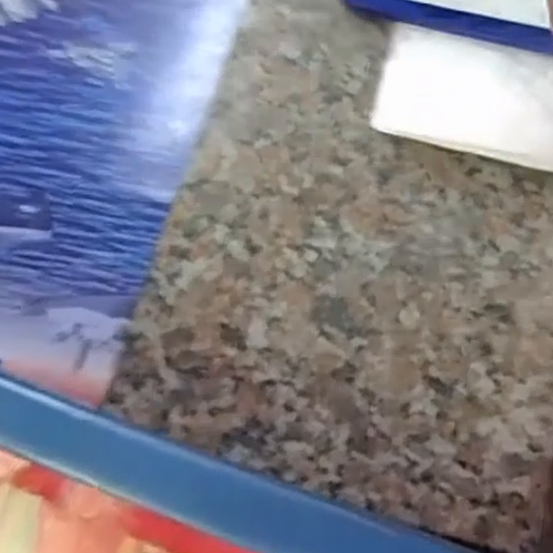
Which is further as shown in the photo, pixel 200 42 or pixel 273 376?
pixel 200 42

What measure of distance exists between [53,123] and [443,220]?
0.495 feet

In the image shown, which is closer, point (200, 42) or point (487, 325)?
point (487, 325)

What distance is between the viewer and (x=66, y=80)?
0.278m

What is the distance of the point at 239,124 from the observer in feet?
0.780

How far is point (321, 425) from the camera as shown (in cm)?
22.0

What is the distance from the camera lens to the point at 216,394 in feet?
0.744

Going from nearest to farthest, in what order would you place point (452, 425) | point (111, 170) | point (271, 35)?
1. point (452, 425)
2. point (271, 35)
3. point (111, 170)

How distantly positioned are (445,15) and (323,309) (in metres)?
0.107

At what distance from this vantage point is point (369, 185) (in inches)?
8.94

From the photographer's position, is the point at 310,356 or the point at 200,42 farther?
the point at 200,42

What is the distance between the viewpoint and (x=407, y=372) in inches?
8.60

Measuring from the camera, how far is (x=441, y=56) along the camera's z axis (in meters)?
0.226

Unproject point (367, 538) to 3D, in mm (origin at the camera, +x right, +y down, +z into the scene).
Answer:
(21, 55, 164)

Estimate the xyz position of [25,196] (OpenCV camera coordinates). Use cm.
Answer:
(-8.8, -3.1, 27.3)

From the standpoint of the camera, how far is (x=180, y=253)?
9.22 inches

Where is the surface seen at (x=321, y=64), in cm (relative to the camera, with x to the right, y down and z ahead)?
(1.5, -7.3, 23.7)

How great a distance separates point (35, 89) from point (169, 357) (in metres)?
0.121

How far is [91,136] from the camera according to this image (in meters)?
0.273

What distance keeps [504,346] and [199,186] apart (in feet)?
0.359

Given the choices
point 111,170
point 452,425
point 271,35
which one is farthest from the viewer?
point 111,170

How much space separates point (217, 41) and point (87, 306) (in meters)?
0.106

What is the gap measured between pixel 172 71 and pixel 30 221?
0.240 ft
